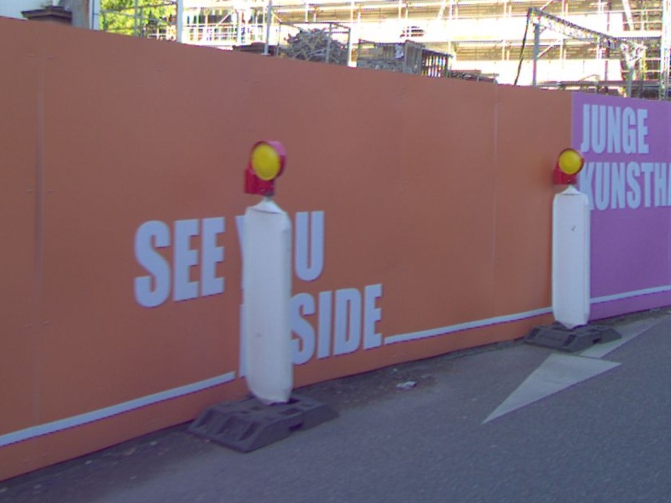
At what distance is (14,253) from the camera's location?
3.60 meters

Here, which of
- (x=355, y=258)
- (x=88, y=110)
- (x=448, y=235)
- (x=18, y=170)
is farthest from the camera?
(x=448, y=235)

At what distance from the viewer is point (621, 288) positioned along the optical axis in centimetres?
818

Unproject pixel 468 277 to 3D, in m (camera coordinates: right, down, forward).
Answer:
(0.98, 0.18, 6.53)

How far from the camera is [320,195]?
211 inches

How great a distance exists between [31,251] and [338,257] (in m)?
2.31

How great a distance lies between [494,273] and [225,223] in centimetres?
274

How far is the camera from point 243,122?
4764 mm

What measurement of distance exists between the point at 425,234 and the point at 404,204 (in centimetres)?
31

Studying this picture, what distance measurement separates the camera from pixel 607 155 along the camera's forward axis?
25.8ft

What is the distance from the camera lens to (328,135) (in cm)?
538

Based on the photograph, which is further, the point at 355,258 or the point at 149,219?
the point at 355,258

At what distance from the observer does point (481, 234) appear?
21.7 ft

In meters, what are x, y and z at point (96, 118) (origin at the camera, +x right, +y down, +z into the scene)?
(-1.14, -0.60, 3.91)

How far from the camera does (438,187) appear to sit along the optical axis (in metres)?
6.21

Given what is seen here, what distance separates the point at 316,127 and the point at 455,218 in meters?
1.54

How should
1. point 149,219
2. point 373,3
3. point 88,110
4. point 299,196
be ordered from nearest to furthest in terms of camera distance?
point 88,110, point 149,219, point 299,196, point 373,3

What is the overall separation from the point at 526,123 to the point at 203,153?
3329 mm

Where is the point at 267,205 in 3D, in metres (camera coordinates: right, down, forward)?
(-0.40, -0.25, 4.92)

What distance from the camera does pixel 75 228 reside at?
3.85 m

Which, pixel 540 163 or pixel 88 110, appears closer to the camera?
pixel 88 110

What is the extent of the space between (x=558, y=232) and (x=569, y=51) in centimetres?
3524

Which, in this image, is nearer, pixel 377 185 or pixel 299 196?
pixel 299 196
